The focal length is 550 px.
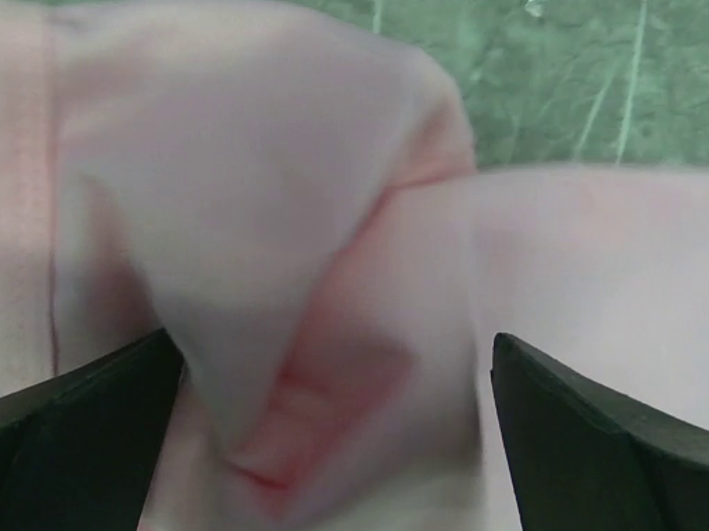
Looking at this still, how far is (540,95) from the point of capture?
0.18m

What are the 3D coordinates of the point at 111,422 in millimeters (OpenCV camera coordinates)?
(-49, 32, 109)

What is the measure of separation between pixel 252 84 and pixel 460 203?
0.07 m

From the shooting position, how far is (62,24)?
126 millimetres

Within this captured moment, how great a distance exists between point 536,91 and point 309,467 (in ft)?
0.46

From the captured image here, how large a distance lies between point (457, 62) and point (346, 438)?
120mm

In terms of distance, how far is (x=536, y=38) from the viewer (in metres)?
0.17

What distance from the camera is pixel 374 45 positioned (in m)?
0.15

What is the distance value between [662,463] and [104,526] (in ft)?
0.33

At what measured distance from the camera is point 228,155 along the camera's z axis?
145 mm

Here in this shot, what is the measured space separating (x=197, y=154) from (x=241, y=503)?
0.334 feet

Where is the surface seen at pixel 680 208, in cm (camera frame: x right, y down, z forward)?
(13.0, -2.3, 21.8)

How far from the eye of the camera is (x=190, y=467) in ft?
0.53

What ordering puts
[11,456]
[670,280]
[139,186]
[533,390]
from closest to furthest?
[11,456], [533,390], [139,186], [670,280]

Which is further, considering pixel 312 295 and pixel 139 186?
pixel 312 295

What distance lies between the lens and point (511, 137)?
179 millimetres

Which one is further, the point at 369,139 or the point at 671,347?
the point at 671,347

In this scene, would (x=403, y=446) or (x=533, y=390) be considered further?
(x=403, y=446)

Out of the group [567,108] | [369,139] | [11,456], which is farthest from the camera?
[567,108]

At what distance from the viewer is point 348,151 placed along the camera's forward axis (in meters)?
0.16

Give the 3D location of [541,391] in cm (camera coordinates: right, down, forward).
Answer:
(3.7, 2.5, 10.8)

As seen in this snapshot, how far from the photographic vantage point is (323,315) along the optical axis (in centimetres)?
16.8

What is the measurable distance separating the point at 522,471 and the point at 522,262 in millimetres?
88
